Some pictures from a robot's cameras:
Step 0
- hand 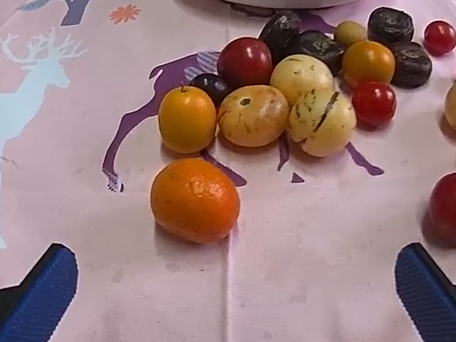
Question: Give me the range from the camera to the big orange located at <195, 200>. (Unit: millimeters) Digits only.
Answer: 182

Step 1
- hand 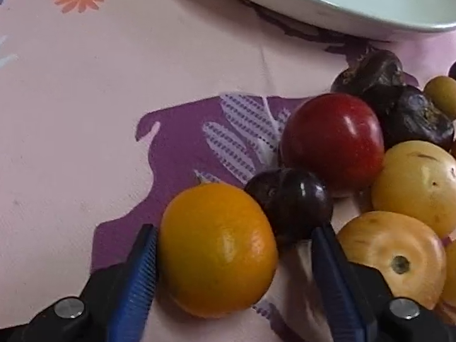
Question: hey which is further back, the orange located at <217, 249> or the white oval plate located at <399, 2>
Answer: white oval plate

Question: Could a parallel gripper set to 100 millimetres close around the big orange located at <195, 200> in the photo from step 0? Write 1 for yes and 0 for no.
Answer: 1

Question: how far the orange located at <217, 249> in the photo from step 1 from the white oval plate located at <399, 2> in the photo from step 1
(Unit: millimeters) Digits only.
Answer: 261

